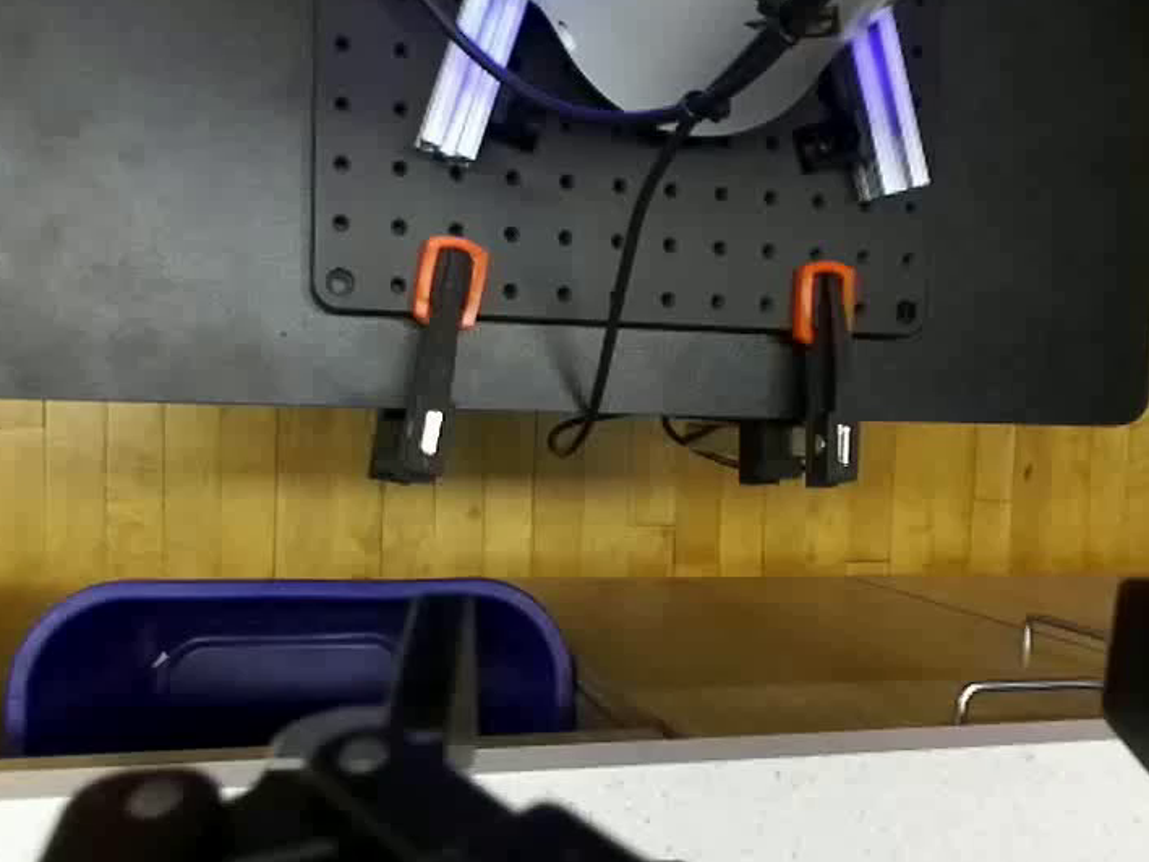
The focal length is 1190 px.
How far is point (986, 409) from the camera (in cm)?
61.3
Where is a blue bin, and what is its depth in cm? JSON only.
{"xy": [166, 663], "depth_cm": 104.7}
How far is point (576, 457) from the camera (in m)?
1.330
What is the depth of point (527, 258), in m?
0.530
